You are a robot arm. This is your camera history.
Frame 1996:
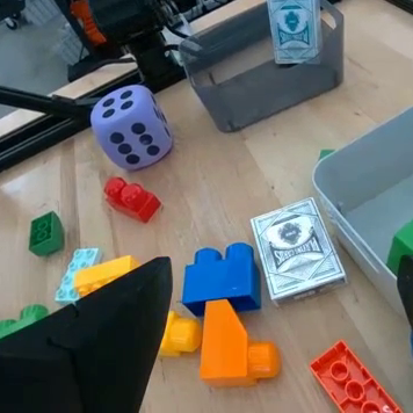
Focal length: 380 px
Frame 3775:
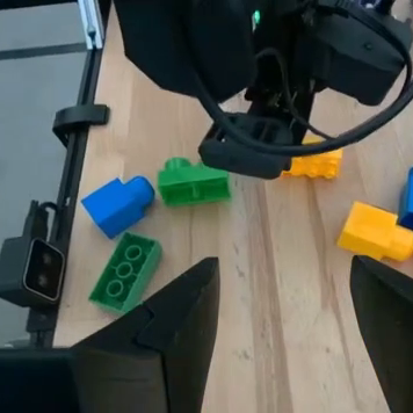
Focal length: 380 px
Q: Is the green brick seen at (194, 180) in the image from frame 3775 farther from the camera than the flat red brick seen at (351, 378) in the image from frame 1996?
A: yes
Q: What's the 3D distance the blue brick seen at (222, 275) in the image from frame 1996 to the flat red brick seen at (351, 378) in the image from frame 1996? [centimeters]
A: 13.1 cm
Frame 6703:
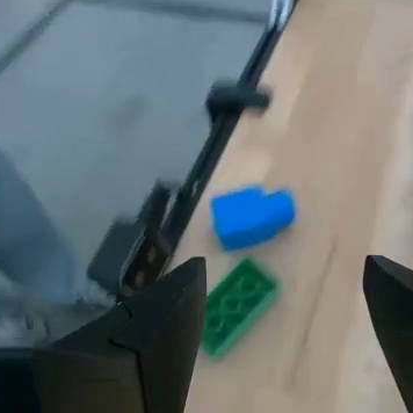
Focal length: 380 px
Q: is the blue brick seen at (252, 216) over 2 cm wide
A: yes
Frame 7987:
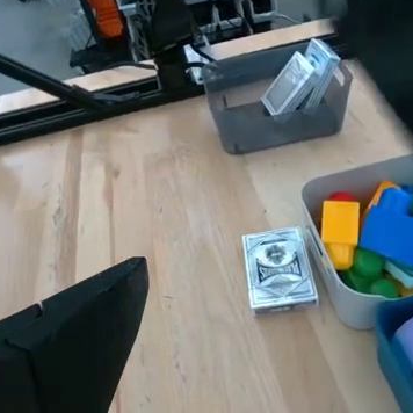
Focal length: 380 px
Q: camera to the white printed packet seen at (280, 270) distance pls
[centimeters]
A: 38.4 cm
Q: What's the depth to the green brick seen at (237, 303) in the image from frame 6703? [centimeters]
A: 24.0 cm
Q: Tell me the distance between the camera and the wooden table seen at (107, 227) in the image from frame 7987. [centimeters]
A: 47.8 cm
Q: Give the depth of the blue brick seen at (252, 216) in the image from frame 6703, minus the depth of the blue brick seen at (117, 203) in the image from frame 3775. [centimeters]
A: -6.4 cm
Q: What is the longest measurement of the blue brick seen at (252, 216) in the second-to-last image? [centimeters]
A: 6.0 cm
